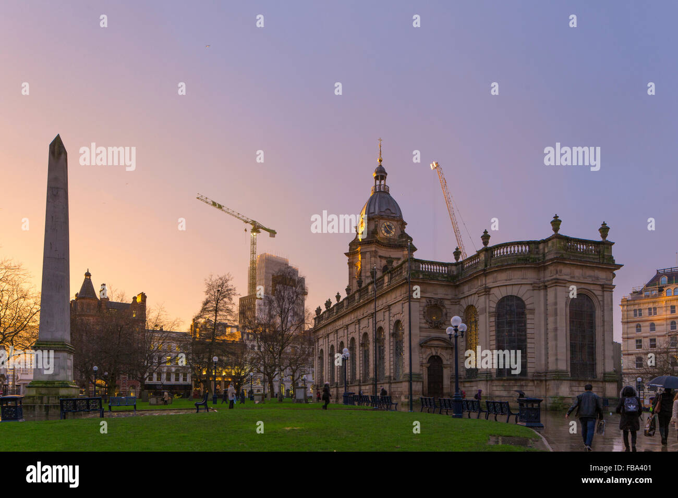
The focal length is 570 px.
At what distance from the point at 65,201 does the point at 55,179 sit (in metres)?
1.02

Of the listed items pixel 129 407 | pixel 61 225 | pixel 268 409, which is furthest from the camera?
pixel 129 407

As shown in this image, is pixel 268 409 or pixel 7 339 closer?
pixel 268 409

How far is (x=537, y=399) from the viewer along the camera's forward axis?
21250 mm

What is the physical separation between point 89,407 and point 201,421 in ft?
23.3

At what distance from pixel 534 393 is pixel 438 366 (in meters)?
9.10

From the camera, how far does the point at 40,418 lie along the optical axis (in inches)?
928

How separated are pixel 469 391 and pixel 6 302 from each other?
36803mm

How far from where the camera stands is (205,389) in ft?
196

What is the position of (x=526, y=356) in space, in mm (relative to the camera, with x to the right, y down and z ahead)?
(12639, 7225, 38438)

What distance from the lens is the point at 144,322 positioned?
73.4 m

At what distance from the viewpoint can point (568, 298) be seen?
125 ft

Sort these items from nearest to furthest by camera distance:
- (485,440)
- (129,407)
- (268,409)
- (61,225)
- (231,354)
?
(485,440)
(61,225)
(268,409)
(129,407)
(231,354)

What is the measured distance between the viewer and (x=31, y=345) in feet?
155

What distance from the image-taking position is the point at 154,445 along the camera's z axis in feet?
44.4

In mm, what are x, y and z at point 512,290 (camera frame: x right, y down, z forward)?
(11983, 2892, 39281)

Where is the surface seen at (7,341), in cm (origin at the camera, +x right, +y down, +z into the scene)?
(-2590, 728, 4456)

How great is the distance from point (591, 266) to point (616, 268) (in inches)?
84.5

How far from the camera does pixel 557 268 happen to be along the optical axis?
37781 millimetres

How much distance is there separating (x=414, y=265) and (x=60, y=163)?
28236mm

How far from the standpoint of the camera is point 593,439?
17.5 m

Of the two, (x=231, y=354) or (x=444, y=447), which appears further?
(x=231, y=354)
